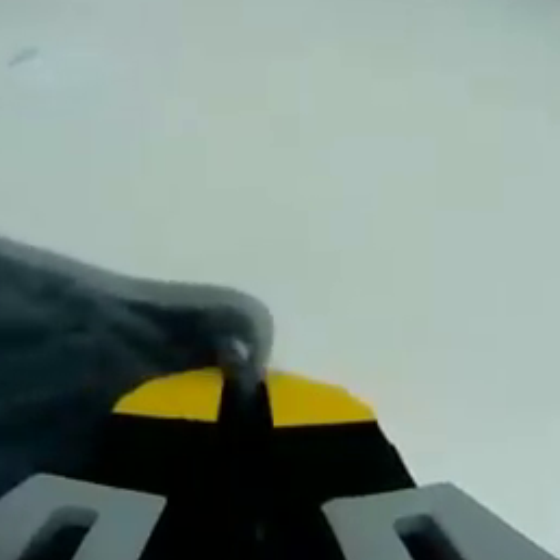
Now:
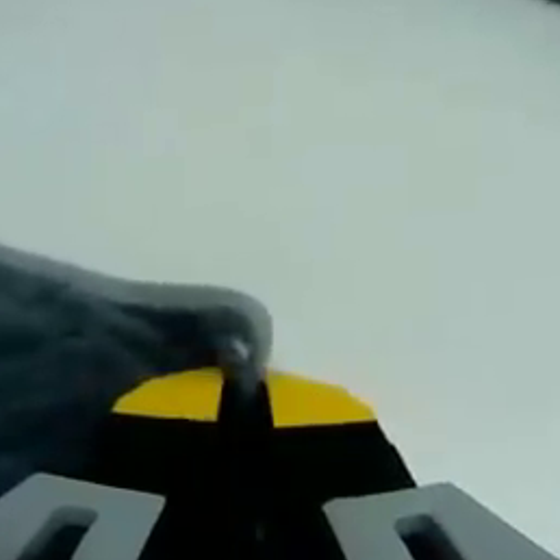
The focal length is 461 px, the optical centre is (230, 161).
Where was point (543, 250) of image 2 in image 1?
[556, 186]
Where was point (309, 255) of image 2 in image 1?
[370, 172]
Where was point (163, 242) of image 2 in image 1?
[255, 159]
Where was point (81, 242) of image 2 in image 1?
[187, 157]
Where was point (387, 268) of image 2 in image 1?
[431, 185]
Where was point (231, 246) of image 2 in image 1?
[309, 163]
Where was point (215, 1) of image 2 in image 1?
out of view
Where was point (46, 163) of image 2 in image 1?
[147, 102]
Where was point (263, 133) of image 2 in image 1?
[326, 86]
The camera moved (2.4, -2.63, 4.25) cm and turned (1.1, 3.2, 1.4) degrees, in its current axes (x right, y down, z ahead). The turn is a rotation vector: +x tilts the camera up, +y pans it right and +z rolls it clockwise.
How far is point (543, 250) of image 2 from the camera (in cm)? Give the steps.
Same point in image 1: (556, 186)
Lens distortion: too large to triangulate
Depth ≈ 16.9 cm
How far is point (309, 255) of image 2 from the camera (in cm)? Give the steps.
Same point in image 1: (370, 172)
Lens distortion: small
Corrected for the turn = (370, 172) rotated by (-1.1, -3.2, -1.4) degrees = (343, 178)
Shift in y = 178 - 255 = -77 px
Pixels from centre = 178 - 161 = 17 px
Depth = (focal length × move down - pixels from centre × move ahead) / shift = (461 × (-2.63) - 17 × 4.25) / (-77) = (-1212.43 - 72.25) / (-77) = -1284.68 / (-77) = 16.7 cm
